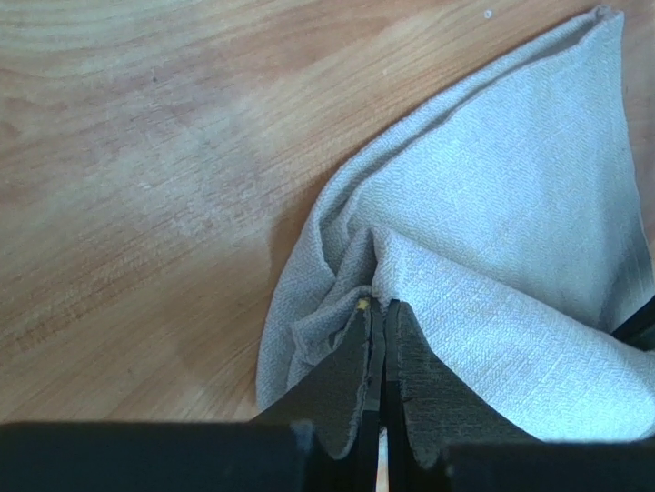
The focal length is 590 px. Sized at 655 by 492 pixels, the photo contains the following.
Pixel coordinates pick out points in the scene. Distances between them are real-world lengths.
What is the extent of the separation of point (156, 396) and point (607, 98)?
194 millimetres

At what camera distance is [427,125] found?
0.177m

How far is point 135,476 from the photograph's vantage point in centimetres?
3.3

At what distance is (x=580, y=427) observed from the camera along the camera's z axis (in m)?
0.188

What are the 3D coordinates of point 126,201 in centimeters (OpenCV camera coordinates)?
(-4.3, -1.0, 13.4)

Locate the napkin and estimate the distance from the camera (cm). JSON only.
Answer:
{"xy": [507, 237], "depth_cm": 20.5}

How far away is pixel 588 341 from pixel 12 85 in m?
0.182

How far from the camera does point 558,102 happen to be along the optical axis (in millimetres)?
207

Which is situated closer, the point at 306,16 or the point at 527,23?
the point at 306,16

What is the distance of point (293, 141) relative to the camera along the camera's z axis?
0.154m

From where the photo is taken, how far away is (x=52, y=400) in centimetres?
13.4

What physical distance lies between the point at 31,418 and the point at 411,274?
9.6 centimetres

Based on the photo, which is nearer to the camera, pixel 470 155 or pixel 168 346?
pixel 168 346

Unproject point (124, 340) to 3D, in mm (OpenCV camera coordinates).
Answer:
(-46, 22, 140)

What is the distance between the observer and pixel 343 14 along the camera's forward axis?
155 mm

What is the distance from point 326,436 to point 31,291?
0.083 metres

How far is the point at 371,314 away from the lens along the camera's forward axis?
0.136 metres
